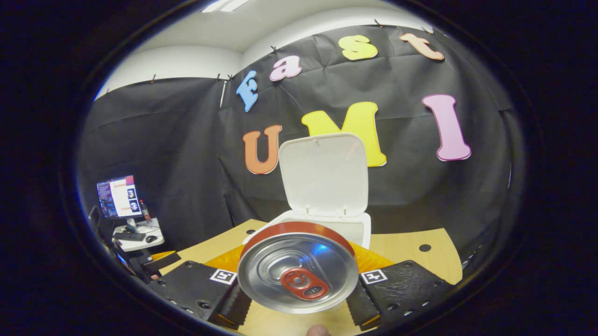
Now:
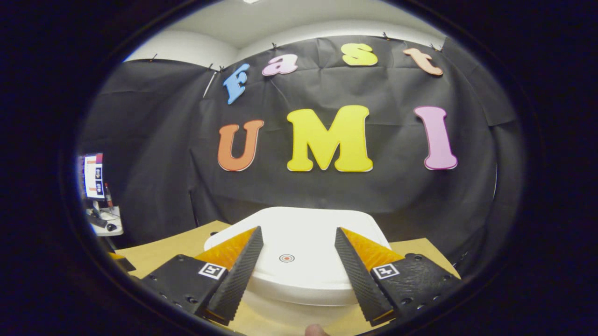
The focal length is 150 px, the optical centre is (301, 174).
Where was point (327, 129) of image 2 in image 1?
[340, 128]
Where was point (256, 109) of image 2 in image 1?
[272, 114]
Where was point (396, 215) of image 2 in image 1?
[412, 207]
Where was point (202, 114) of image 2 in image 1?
[222, 123]
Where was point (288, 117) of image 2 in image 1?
[303, 121]
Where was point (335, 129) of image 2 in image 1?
[347, 128]
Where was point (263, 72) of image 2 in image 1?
[271, 77]
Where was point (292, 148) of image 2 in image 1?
hidden
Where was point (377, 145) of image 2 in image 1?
[389, 140]
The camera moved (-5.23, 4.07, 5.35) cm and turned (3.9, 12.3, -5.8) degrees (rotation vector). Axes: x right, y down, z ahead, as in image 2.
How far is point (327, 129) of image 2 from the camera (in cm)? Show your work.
Same point in image 1: (340, 128)
Lens distortion: too large to triangulate
Depth ≈ 57.9 cm
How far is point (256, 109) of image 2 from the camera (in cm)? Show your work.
Same point in image 1: (272, 114)
Lens distortion: too large to triangulate
Depth ≈ 70.0 cm
